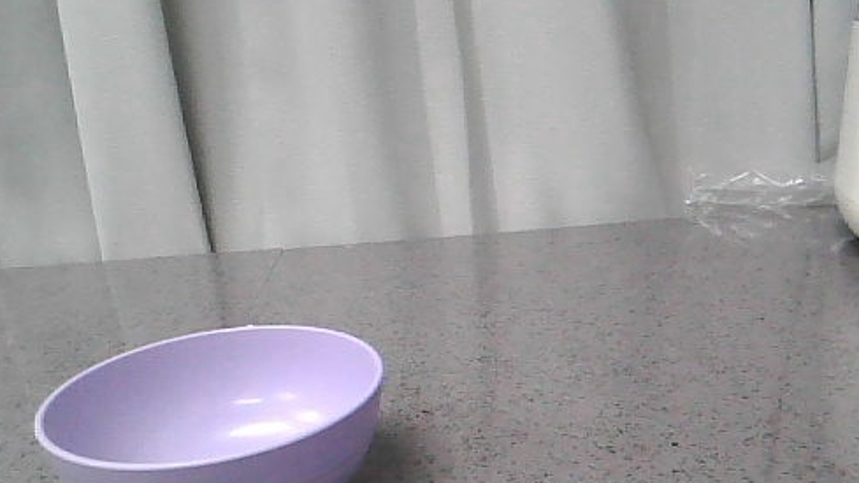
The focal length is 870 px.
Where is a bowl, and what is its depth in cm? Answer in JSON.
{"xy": [211, 438], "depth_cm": 39.6}
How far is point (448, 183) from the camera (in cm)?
78.8
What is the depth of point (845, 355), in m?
0.488
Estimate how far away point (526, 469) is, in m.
0.391
